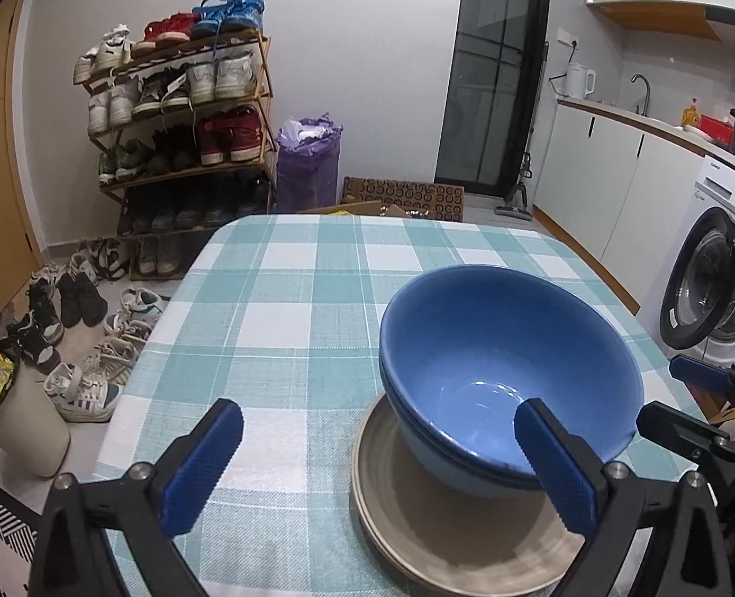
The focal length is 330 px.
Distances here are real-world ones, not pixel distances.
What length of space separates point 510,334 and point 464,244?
0.336 m

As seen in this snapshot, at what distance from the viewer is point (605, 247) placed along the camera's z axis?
1.327 meters

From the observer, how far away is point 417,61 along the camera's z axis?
0.951 metres

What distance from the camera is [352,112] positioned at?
3.486ft

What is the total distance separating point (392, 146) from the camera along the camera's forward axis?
1.160m

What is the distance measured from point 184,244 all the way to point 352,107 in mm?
840

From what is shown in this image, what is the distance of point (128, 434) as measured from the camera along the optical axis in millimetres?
209

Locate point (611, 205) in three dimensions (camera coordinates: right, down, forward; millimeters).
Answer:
(1229, -485, 1255)

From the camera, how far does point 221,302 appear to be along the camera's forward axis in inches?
14.33

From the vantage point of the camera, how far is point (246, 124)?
2.774ft

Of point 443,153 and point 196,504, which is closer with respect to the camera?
point 196,504

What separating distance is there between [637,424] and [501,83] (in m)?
2.087

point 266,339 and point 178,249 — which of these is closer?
point 266,339

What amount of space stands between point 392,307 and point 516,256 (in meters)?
0.421

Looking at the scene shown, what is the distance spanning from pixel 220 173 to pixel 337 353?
1072 millimetres

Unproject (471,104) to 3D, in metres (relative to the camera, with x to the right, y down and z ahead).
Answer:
(0.609, -1.168, 1.625)

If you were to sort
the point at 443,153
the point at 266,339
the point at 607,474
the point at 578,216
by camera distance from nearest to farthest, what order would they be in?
1. the point at 607,474
2. the point at 266,339
3. the point at 578,216
4. the point at 443,153

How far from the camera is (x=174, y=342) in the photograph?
304 millimetres

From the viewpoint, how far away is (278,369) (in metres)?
0.294

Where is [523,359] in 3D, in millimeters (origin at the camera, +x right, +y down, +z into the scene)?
(120, 46, 226)

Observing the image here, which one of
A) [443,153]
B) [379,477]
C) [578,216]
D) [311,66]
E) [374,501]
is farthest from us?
[443,153]

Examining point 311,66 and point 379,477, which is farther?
point 311,66

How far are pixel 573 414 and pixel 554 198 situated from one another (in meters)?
2.021
